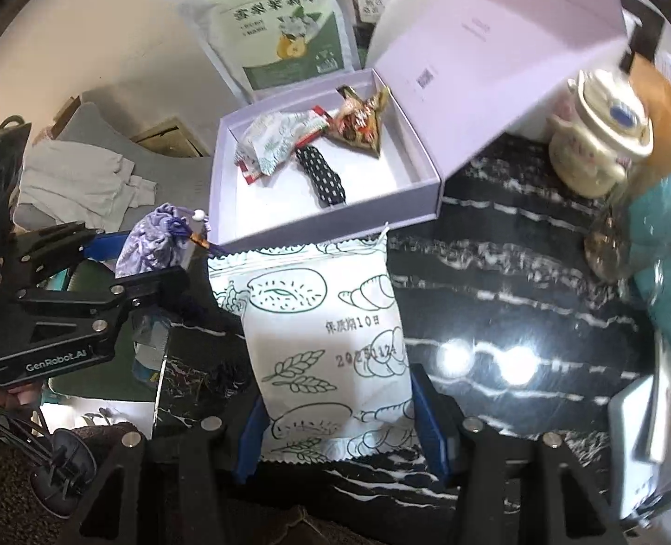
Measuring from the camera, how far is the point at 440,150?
0.25 meters

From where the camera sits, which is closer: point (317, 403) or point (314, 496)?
point (317, 403)

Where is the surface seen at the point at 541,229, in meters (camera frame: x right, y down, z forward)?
(0.228, -0.051, 0.252)

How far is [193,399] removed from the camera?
27.4 cm

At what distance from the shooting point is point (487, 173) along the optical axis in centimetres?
28.6

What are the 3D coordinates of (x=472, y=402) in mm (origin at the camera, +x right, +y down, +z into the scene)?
(126, 119, 220)

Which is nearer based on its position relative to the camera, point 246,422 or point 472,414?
point 246,422

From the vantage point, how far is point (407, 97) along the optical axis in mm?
281

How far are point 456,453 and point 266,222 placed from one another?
0.31 m

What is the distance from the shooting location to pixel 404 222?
11.49 inches

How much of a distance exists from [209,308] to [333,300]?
25.4 cm

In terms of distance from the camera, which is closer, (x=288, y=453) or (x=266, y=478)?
(x=288, y=453)

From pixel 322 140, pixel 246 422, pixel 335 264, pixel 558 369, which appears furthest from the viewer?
pixel 322 140

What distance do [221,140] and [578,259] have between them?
487mm

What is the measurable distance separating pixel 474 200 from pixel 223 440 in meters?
0.31

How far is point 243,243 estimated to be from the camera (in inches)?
11.02

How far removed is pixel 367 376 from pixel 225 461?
5.6 cm

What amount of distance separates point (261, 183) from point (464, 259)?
0.27 m

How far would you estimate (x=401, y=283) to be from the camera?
0.27m

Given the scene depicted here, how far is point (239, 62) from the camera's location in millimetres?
306

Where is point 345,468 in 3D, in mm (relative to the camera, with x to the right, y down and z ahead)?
(8, 191, 229)

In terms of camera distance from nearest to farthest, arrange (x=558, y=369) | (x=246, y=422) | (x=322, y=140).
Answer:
(x=246, y=422) < (x=558, y=369) < (x=322, y=140)

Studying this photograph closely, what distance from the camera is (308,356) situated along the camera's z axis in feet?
0.31
